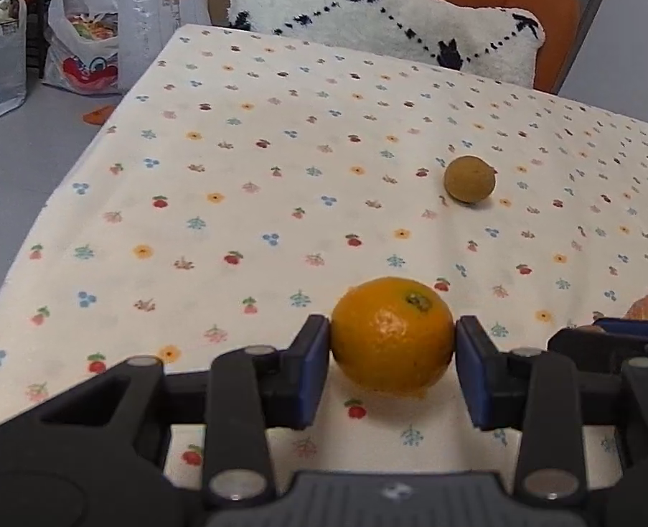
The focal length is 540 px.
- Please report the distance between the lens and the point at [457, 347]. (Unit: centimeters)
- Its depth is about 14.6 cm.
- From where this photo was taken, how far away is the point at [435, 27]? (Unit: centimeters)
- About 68.1 cm.
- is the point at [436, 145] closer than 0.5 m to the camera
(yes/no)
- Yes
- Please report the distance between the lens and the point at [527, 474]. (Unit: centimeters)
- The point at [527, 474] sits about 6.4 cm away.
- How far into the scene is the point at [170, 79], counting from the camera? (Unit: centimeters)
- It's about 30.7 cm away.
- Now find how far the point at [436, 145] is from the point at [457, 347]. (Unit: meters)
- The distance is about 0.196 m.
